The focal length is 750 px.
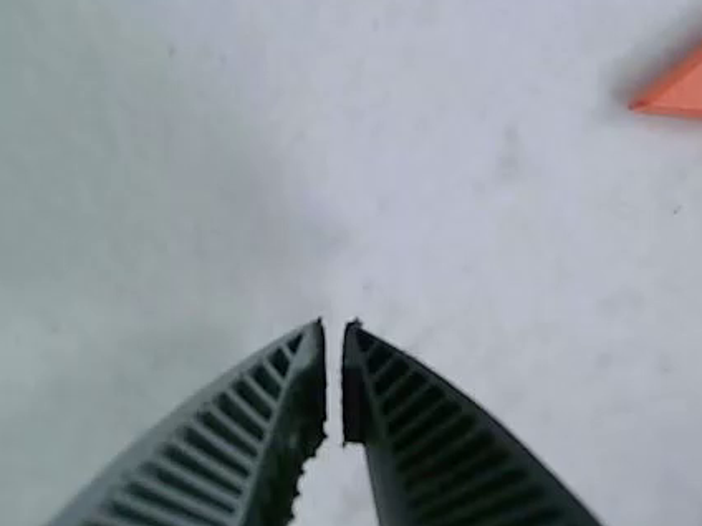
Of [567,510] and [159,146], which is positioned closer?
[567,510]

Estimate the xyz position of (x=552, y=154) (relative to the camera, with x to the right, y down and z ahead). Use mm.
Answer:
(39, -21, 143)

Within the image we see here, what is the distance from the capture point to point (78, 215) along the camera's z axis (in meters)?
0.142

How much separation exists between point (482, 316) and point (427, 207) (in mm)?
24

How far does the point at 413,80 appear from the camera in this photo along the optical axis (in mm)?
141

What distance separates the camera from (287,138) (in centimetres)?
14.1

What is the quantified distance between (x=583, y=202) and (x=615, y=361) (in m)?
0.032

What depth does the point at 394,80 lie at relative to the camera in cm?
14.1

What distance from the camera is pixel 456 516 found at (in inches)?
3.29

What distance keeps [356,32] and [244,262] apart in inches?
1.92

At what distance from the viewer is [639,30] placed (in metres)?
0.141

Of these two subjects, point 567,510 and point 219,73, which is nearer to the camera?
point 567,510

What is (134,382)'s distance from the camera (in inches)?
5.71

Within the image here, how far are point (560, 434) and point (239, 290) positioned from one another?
69mm

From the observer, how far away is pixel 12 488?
146mm

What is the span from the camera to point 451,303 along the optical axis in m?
0.145

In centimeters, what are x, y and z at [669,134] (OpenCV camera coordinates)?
(6.2, -2.5, 14.3)

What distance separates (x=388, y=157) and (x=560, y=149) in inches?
1.32

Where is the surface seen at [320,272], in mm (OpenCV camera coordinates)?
(-6, 2, 144)

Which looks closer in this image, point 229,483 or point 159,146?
point 229,483
